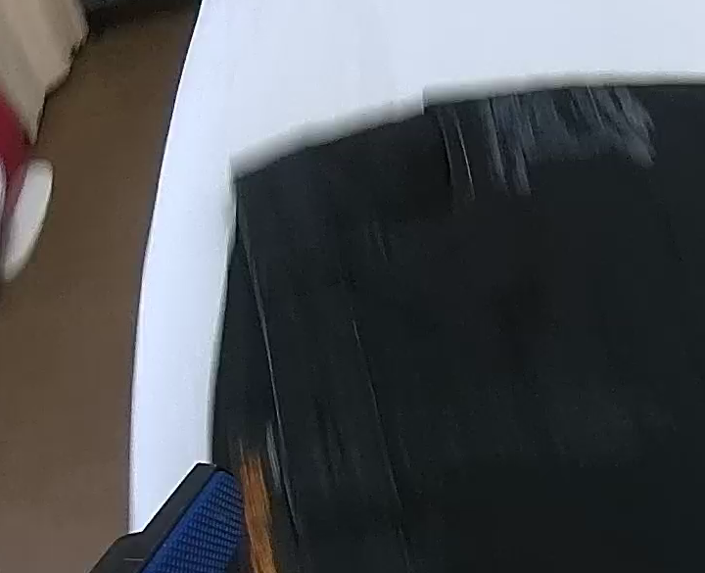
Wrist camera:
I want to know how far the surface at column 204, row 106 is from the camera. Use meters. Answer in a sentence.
In this image, the depth of the surface at column 204, row 106 is roughly 0.433 meters.
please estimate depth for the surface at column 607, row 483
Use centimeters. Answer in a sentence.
The surface at column 607, row 483 appears at a camera distance of 19.7 centimeters.
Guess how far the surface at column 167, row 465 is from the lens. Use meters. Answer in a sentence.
The surface at column 167, row 465 sits 0.268 meters from the camera.
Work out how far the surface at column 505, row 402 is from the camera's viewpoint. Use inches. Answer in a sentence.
The surface at column 505, row 402 appears at a camera distance of 8.7 inches.
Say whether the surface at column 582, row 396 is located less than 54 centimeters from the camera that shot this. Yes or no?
Yes
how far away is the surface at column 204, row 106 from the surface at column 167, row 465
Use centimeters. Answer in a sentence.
A string stretched from the surface at column 167, row 465 to the surface at column 204, row 106 would measure 27.0 centimeters.
